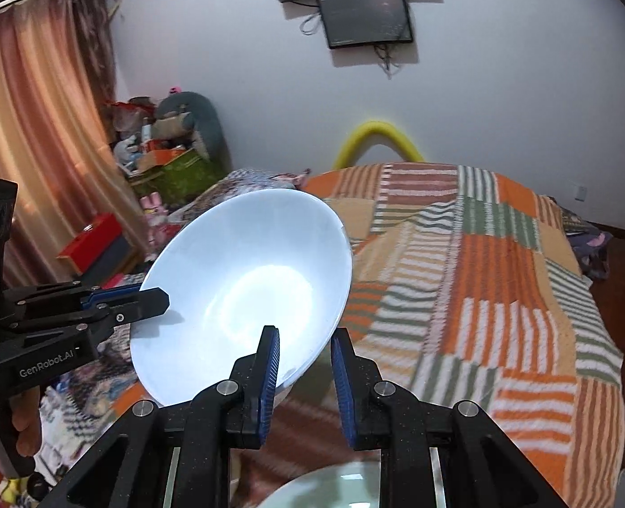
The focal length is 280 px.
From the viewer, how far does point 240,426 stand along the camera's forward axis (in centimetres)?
6.4

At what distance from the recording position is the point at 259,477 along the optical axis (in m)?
0.217

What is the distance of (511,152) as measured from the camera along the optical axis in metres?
1.096

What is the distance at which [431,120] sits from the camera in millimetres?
1171

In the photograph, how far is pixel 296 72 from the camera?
1.211 meters

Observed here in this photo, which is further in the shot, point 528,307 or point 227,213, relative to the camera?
point 528,307

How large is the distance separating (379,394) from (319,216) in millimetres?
112

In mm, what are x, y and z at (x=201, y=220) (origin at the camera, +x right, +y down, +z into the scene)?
(-82, -25, 192)

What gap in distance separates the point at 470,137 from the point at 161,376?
59.35 inches

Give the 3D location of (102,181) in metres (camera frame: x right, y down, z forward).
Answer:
(-1.252, -0.461, 1.274)

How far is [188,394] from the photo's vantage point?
12.7cm

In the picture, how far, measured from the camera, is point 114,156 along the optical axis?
54.90 inches

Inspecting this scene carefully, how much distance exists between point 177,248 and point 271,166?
5.092 feet

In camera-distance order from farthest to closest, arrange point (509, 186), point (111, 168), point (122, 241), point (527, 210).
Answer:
point (111, 168)
point (122, 241)
point (509, 186)
point (527, 210)

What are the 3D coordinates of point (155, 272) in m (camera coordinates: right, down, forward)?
(-0.114, 0.012, 0.178)

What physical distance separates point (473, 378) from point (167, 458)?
1.016 feet

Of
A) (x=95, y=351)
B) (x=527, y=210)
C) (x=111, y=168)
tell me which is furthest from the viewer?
(x=111, y=168)

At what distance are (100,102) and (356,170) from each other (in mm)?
1850

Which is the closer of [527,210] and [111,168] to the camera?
[527,210]

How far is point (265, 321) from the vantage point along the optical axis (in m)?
0.171

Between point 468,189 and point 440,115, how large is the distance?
2.699 ft

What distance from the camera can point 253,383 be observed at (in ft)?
0.266
